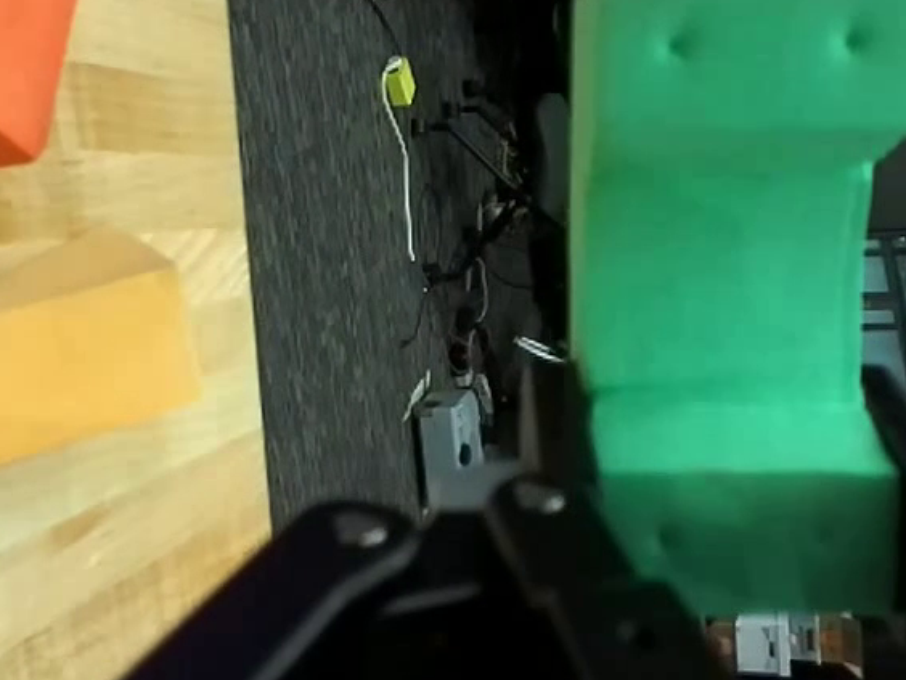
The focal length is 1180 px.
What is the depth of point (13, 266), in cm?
31.3
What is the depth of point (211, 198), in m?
0.428
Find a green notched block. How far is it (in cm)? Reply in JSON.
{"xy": [746, 60], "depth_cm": 13.9}
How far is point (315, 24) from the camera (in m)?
3.084
